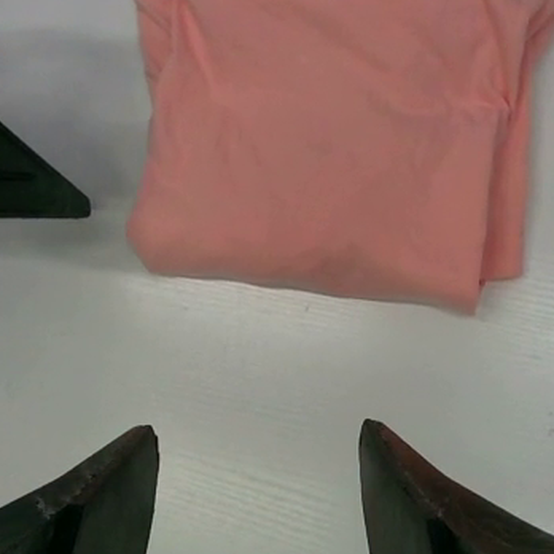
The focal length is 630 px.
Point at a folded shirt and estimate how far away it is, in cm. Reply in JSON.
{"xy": [333, 124], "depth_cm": 37.1}
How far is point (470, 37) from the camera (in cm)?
34.9
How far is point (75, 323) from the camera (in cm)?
45.8
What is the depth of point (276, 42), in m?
0.384
